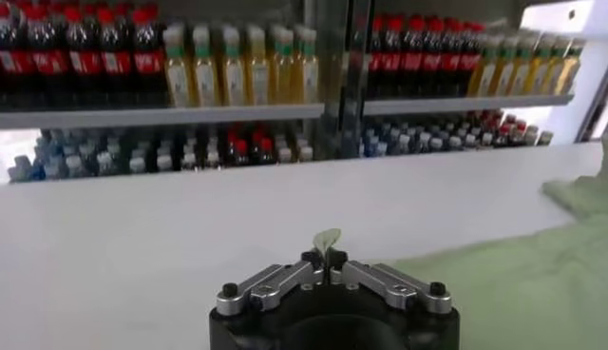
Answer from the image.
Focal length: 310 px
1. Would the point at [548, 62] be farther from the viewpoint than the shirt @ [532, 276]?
yes
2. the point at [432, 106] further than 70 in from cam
no
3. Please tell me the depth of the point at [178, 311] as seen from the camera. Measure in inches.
8.8 in
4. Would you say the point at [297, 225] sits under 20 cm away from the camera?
no
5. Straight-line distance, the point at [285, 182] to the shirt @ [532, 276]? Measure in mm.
263 mm
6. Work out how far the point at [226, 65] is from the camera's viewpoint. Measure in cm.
84.8 cm
